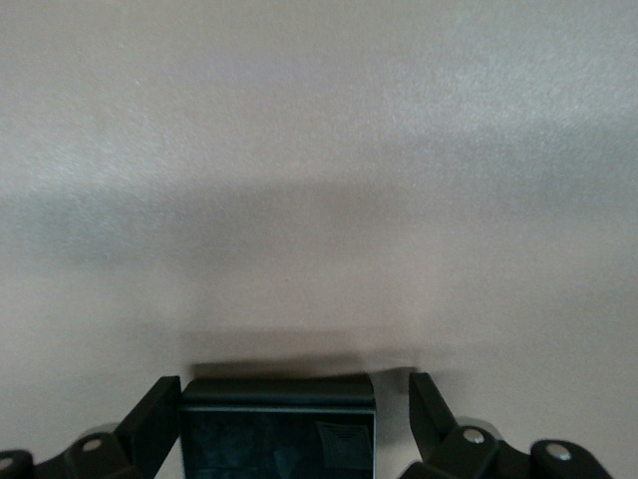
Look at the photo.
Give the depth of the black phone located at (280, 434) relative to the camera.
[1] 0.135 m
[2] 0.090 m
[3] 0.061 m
[1] 0.135 m

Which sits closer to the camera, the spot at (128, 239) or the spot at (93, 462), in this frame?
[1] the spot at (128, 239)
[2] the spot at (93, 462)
[2] the spot at (93, 462)

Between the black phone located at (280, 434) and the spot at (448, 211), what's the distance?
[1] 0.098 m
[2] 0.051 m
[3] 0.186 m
[1] 0.098 m

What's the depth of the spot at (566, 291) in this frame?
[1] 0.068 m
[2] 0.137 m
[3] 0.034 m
[2] 0.137 m

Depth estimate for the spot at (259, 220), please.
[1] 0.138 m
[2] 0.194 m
[1] 0.138 m

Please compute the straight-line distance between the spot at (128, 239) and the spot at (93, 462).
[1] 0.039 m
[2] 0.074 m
[2] 0.074 m

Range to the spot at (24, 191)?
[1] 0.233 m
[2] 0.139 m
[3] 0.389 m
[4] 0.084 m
[2] 0.139 m

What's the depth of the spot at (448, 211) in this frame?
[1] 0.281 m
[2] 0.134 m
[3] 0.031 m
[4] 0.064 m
[2] 0.134 m

